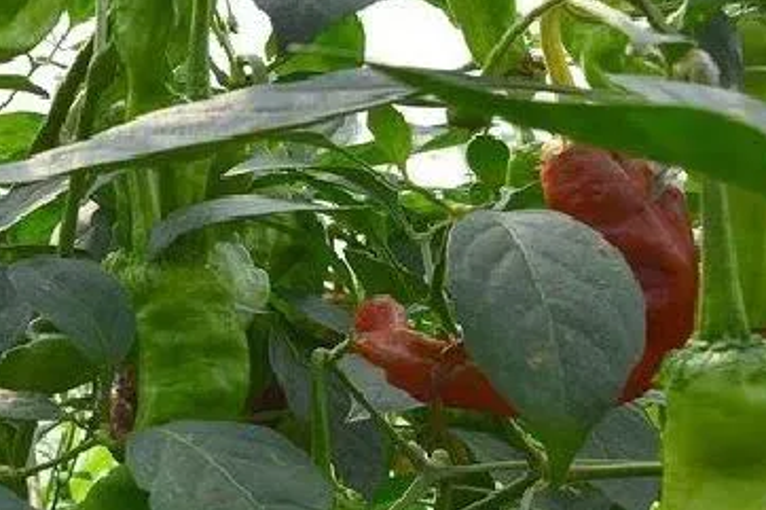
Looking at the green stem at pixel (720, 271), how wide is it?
1.1cm.
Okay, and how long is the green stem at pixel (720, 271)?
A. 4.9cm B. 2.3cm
A
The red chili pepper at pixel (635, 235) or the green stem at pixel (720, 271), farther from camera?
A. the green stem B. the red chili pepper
B
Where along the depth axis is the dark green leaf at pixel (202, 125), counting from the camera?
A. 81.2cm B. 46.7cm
A
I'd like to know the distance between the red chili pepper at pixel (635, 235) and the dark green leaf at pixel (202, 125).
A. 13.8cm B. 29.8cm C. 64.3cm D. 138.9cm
B
